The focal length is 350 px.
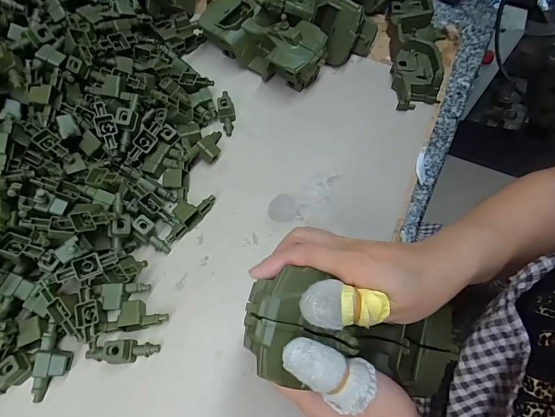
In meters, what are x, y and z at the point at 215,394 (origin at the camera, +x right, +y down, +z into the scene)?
(-0.057, 0.172, 0.325)

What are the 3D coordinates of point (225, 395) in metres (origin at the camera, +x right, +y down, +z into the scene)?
(-0.048, 0.172, 0.325)

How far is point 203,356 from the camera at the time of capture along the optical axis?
33.5cm

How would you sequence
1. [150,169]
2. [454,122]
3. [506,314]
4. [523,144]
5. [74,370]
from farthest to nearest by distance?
[523,144]
[454,122]
[150,169]
[74,370]
[506,314]

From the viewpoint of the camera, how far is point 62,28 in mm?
416

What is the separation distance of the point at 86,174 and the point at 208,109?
0.166 meters

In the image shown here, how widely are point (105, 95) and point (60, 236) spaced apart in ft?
0.558

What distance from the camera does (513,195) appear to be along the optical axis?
1.100ft

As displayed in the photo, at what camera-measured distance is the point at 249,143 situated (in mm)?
435

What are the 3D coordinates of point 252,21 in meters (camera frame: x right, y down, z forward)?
(-0.033, -0.243, 0.458)

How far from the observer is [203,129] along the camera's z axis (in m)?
0.453

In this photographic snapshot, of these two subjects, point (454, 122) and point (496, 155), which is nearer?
point (454, 122)

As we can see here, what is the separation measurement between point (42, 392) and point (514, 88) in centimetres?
133.0

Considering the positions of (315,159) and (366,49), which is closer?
(315,159)

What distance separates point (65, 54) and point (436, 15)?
0.521 metres

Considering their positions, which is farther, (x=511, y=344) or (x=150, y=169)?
(x=150, y=169)

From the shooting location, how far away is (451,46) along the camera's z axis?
502 mm

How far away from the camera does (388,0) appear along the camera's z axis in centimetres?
51.8

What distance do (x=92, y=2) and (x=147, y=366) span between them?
43.4 centimetres

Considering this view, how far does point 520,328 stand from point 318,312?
147mm

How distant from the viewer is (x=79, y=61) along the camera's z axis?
1.321ft

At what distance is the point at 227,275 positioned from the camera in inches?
14.29

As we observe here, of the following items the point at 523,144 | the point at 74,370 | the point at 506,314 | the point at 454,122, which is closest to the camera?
the point at 506,314
